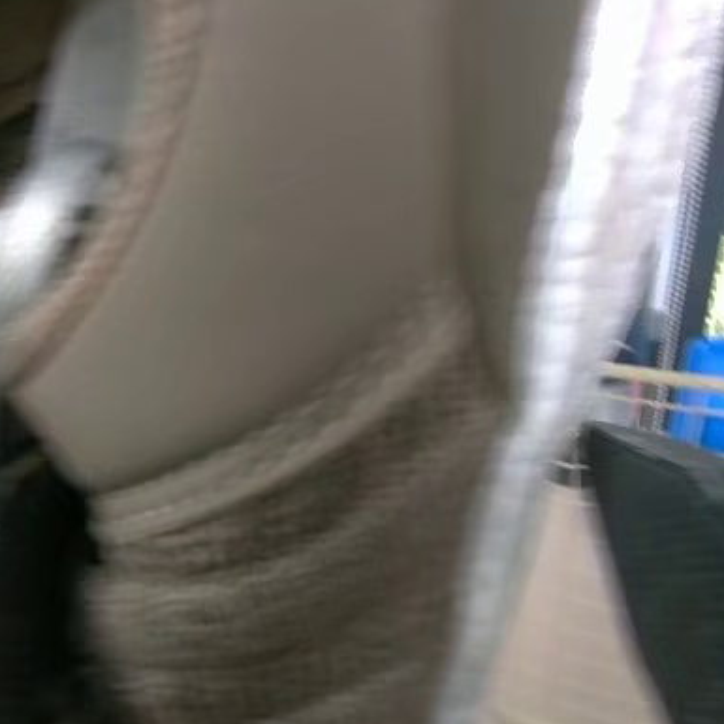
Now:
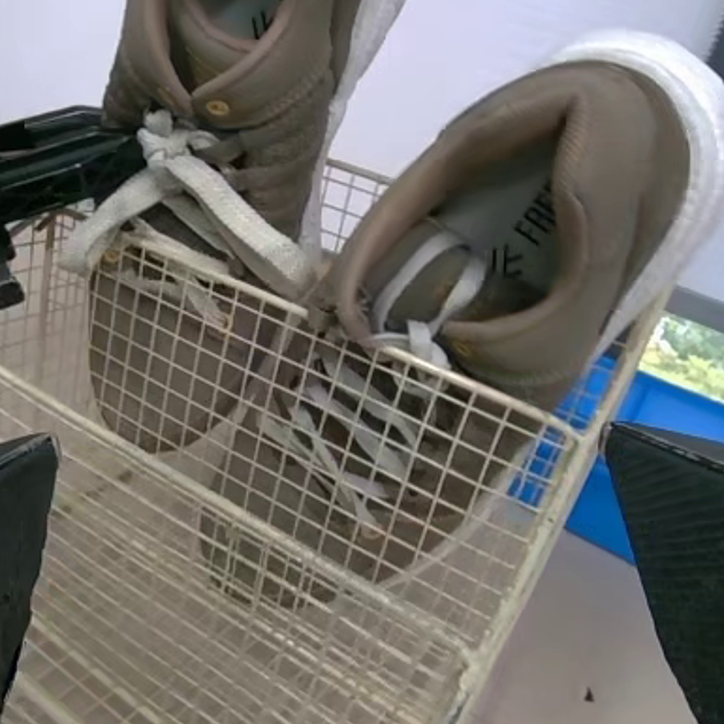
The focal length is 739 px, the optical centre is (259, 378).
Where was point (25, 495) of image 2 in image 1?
on the gripper
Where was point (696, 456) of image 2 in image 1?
on the gripper
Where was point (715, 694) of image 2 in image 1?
on the gripper
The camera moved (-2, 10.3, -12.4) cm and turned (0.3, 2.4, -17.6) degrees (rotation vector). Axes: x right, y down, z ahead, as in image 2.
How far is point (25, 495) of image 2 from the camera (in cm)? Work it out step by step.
In image 1: it moves with the camera, so can't triangulate
Estimated depth ≈ 9.1 cm
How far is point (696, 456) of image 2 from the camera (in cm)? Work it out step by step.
In image 1: it moves with the camera, so can't triangulate
Estimated depth ≈ 8.0 cm
